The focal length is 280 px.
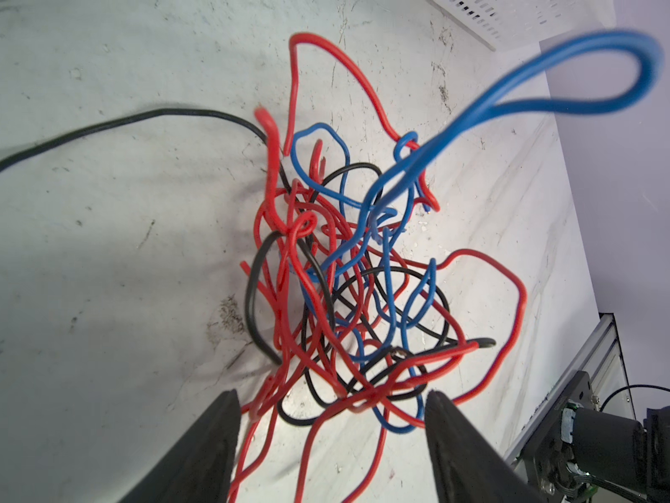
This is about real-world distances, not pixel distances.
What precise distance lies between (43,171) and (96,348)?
0.067 metres

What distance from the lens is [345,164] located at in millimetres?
195

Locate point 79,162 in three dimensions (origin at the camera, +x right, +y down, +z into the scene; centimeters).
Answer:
(-10.3, -3.4, 11.4)

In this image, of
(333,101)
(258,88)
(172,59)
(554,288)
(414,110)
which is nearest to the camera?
(172,59)

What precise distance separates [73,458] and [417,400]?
178 mm

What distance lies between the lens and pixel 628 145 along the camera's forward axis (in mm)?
465

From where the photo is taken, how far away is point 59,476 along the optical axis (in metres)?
0.101

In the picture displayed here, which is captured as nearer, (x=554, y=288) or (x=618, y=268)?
(x=554, y=288)

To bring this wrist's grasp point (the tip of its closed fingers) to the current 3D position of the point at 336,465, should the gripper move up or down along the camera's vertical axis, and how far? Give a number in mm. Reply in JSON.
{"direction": "down", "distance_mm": 64}

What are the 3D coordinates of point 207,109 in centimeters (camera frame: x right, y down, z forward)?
(-6.6, -6.9, 14.6)

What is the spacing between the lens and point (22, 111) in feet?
0.349

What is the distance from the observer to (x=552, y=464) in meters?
0.295

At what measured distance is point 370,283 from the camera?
0.535 ft

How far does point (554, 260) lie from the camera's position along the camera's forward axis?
398 millimetres

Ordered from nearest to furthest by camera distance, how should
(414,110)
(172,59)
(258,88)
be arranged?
1. (172,59)
2. (258,88)
3. (414,110)

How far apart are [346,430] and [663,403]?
2.220 feet

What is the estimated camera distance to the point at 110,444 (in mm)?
110

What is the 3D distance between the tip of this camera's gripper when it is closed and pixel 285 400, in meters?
0.066

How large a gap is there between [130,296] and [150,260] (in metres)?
0.016

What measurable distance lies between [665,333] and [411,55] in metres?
0.614

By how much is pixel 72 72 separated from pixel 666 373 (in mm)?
821

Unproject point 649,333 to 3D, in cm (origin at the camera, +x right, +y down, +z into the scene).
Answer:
(55.0, 13.4, 49.4)

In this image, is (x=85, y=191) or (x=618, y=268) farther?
(x=618, y=268)

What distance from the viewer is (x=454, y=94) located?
29.5 centimetres

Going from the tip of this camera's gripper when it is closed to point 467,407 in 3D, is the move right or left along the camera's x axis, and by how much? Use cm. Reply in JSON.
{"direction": "right", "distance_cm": 11.2}

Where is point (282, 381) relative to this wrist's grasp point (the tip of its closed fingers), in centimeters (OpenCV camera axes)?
(-2.5, 0.9, 4.3)

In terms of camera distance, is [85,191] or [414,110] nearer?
[85,191]
